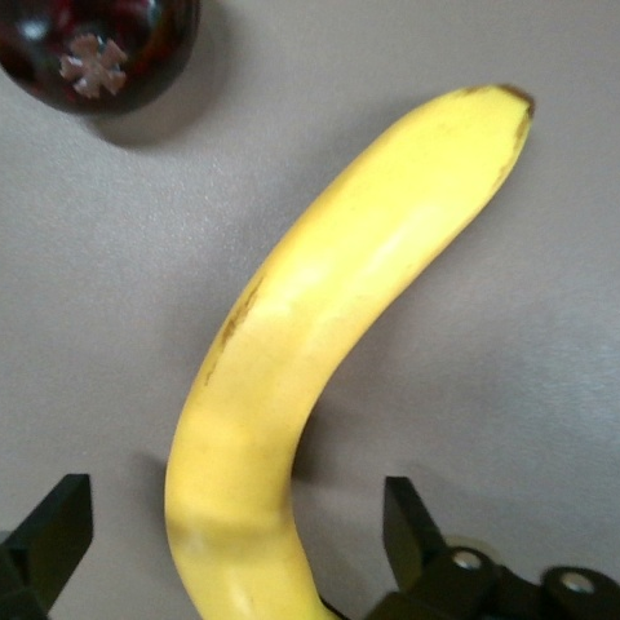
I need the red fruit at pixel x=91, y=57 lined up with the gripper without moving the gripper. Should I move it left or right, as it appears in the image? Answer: right
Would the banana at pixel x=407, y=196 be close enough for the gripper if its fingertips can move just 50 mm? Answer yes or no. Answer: No
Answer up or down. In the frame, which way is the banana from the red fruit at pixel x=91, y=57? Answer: down
